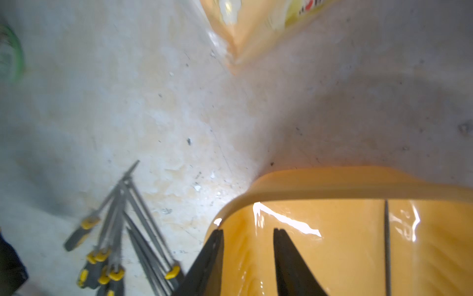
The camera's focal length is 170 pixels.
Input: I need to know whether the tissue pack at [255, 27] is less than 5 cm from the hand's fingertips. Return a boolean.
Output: false
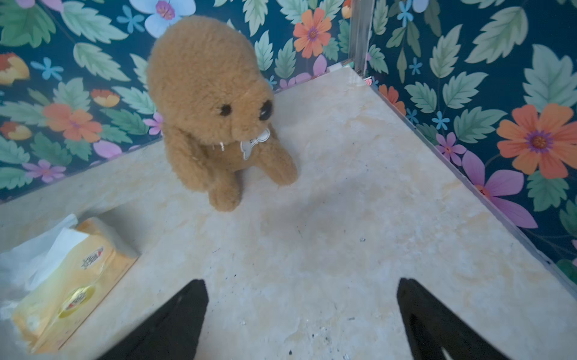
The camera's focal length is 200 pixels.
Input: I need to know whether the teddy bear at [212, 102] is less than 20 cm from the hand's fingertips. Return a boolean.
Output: true
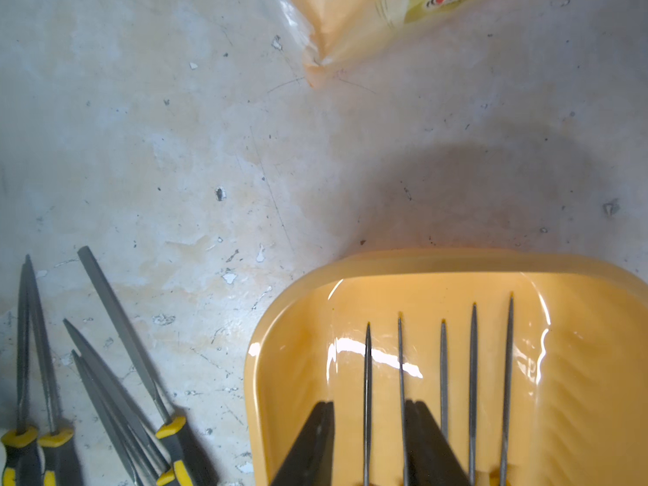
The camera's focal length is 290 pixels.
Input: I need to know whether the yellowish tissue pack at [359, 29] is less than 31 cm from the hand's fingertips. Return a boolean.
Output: true
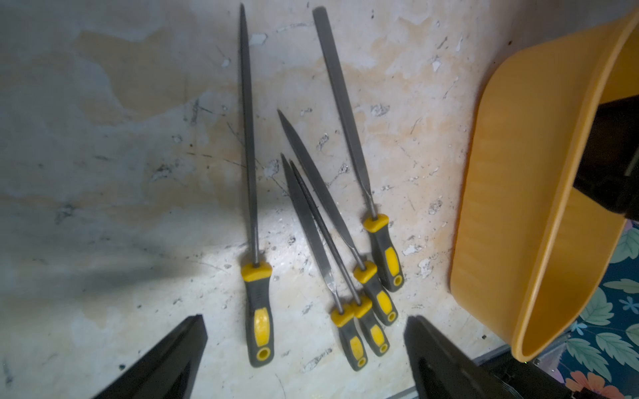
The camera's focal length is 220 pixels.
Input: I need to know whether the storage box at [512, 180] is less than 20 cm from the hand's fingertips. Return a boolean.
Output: true
